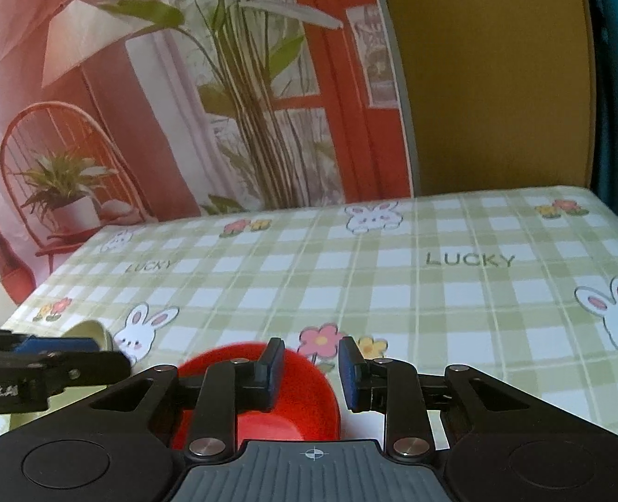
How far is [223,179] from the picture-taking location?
59.4cm

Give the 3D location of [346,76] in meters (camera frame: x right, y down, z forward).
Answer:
(0.052, -0.244, 0.442)

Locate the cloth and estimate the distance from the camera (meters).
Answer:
[419,264], 0.337 meters

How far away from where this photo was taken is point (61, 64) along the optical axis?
0.45 metres

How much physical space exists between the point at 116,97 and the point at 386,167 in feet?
1.57

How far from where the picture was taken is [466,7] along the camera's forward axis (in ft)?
1.18

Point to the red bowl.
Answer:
(257, 418)

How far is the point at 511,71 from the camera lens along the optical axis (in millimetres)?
385

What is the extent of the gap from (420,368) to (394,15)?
43.7 cm

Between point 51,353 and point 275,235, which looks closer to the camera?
point 51,353

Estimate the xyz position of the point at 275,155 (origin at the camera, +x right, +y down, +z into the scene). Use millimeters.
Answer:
(-54, -155, 545)

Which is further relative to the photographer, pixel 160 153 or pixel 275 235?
pixel 160 153

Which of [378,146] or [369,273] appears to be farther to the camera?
[378,146]

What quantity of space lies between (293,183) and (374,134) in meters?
0.16

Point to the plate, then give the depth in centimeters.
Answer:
[89, 329], 26.5 centimeters

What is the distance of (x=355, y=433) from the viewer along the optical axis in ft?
0.66

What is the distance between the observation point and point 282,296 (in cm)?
34.5

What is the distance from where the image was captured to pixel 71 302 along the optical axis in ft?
1.42

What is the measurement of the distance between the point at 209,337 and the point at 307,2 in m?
0.44

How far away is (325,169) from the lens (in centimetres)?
53.4
